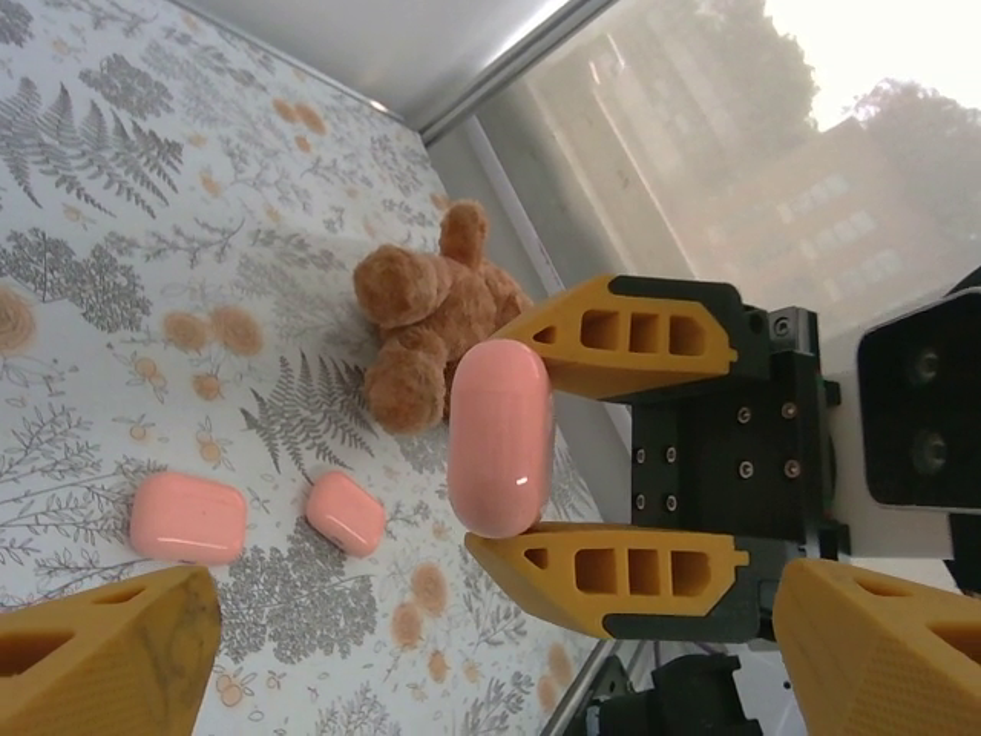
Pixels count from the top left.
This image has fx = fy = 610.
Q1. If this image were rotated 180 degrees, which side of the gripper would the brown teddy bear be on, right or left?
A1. Right

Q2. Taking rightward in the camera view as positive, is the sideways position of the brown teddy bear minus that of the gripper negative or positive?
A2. Negative

